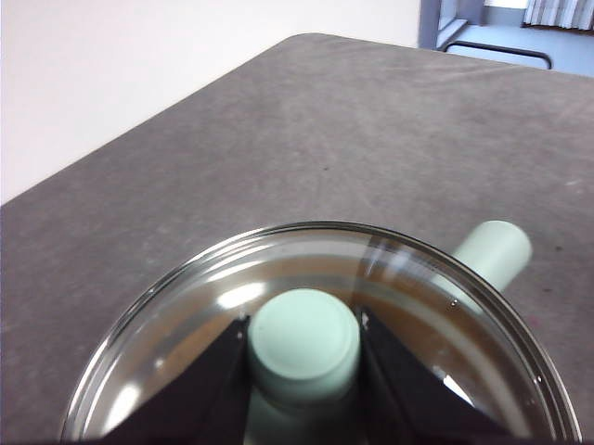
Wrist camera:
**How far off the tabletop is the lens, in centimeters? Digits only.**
28.8

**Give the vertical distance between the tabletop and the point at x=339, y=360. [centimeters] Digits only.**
19.3

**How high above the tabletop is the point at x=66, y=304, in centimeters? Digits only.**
0.0

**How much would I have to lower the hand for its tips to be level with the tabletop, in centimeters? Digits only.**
18.3

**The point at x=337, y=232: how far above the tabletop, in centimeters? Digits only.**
15.6

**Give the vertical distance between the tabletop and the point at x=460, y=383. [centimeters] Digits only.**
13.5

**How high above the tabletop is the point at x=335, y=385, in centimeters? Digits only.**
18.8

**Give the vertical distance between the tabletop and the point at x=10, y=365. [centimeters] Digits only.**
0.0

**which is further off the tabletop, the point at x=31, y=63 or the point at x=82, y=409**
point at x=82, y=409

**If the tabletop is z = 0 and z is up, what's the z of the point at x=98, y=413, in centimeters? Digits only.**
14.4

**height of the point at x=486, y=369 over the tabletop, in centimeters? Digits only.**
13.7

